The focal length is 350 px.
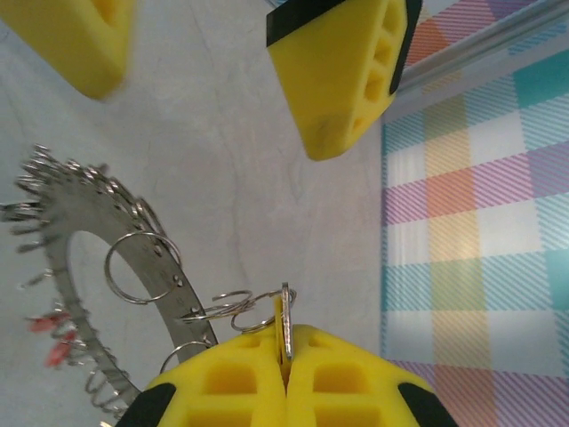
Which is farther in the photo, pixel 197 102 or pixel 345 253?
pixel 345 253

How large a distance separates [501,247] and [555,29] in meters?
0.41

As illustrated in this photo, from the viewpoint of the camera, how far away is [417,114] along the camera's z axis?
2.548ft

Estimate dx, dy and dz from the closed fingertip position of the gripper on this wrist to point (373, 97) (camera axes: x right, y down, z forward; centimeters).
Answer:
(3.3, -7.9, 3.7)

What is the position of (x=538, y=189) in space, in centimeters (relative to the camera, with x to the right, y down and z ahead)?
(41.5, -4.0, 55.6)

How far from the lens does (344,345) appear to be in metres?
0.08

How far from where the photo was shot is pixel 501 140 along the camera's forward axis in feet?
2.05

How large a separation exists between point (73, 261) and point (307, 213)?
331mm

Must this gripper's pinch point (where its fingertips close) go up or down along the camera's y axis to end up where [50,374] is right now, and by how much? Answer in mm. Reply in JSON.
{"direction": "down", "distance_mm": 95}

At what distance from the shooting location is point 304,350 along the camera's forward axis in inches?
2.98

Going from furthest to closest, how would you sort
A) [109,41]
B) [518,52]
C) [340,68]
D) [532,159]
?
[518,52] > [532,159] > [340,68] > [109,41]

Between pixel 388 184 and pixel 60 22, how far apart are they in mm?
758

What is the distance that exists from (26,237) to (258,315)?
0.862ft

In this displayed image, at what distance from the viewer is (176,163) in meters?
0.40

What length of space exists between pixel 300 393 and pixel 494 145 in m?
0.71

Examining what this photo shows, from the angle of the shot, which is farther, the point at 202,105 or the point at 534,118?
the point at 534,118

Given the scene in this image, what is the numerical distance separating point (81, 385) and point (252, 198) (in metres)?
0.28

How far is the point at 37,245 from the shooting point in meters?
0.29

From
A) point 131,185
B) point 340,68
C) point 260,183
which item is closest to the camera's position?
point 340,68

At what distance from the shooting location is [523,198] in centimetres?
56.7

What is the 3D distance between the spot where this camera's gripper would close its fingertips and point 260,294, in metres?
0.33

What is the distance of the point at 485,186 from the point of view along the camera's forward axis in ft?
2.02

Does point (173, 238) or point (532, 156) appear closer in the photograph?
point (173, 238)

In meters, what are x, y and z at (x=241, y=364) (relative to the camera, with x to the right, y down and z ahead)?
(-0.008, 0.031, 0.071)

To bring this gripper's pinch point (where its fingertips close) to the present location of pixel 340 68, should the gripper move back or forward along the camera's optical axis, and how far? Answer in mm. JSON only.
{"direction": "forward", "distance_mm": 32}

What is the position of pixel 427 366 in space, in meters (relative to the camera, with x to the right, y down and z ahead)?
(0.246, 0.254, 0.581)

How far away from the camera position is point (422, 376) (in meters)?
0.58
